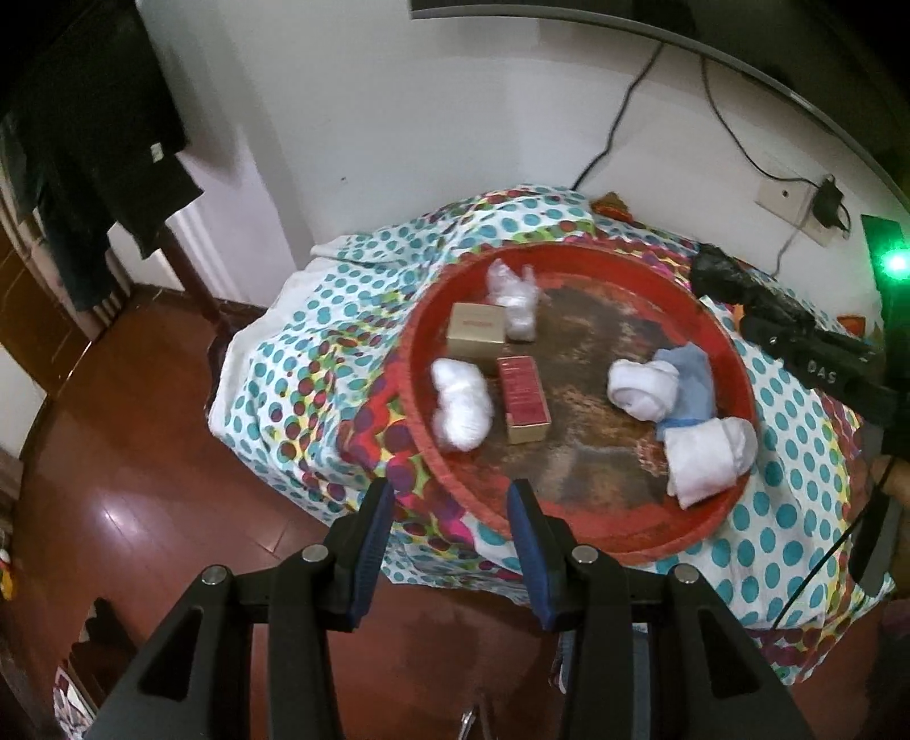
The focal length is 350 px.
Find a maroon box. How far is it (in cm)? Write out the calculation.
Position in the image: (522, 391)
Opposite edges: (518, 356), (531, 441)
Size in pixels = sqrt((531 - 518)^2 + (441 - 356)^2) = 86 px
Physical size ≈ 6.8 cm
Depth = focal length * physical size / size in pixels = 350 * 6.8 / 86 = 27.7 cm
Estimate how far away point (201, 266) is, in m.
1.082
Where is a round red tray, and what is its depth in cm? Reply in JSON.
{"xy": [598, 468], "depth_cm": 25.1}
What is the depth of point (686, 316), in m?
0.314
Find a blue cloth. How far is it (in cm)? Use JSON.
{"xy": [693, 407], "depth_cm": 24.2}
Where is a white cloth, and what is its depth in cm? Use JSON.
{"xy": [646, 389], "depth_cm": 23.7}
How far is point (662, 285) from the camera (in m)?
0.325
